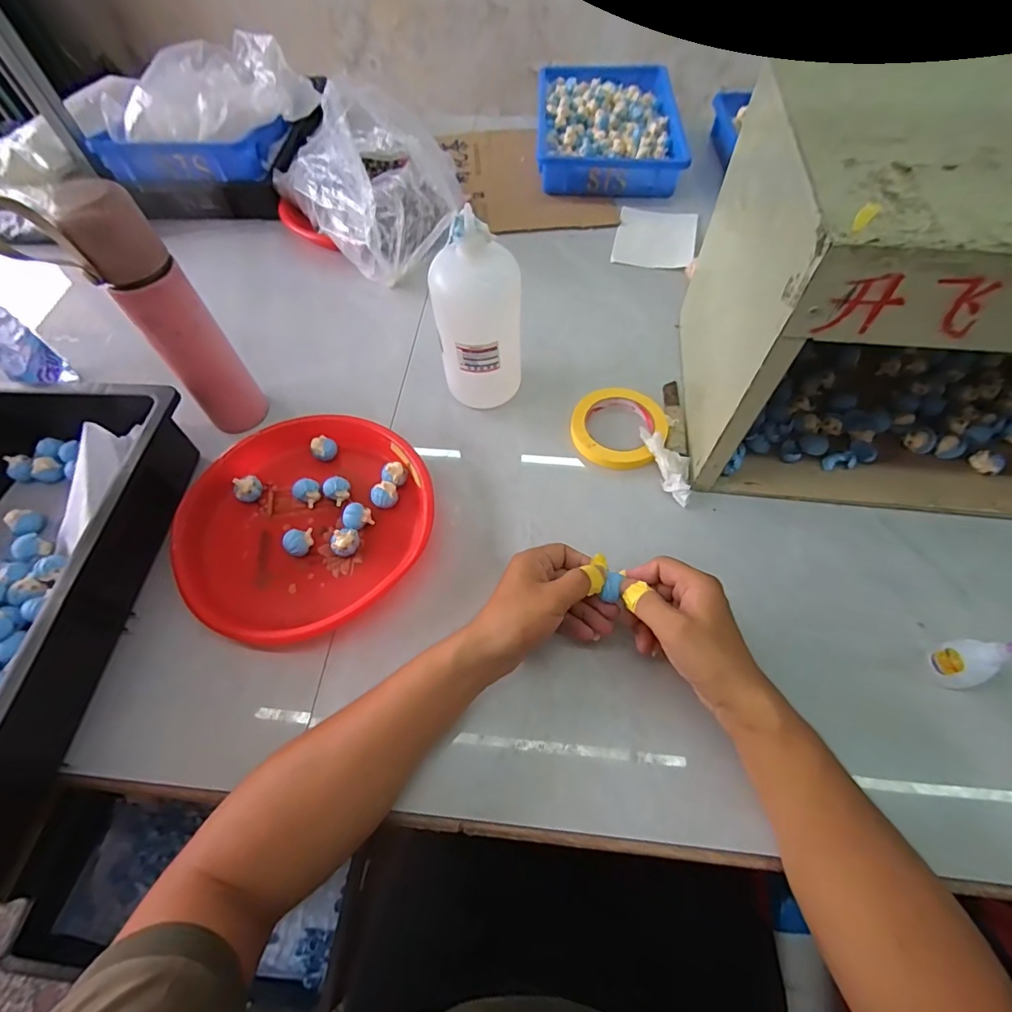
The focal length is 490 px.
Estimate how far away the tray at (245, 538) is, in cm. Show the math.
Opposite edges: (171, 527), (432, 527)
Physical span ≈ 27.3 cm
Apparent span = 432 − 171 = 261 px
Distance = focal length × physical span / apparent span = 490 × 27.3 / 261 = 51.3 cm
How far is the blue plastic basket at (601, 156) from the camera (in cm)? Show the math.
Opposite edges: (536, 142), (687, 142)
Physical span ≈ 27.4 cm
Apparent span = 687 − 536 = 151 px
Distance = focal length × physical span / apparent span = 490 × 27.4 / 151 = 88.9 cm
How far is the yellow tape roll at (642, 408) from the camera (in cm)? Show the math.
Opposite edges: (569, 428), (669, 428)
Physical span ≈ 11.5 cm
Apparent span = 669 − 569 = 100 px
Distance = focal length × physical span / apparent span = 490 × 11.5 / 100 = 56.4 cm
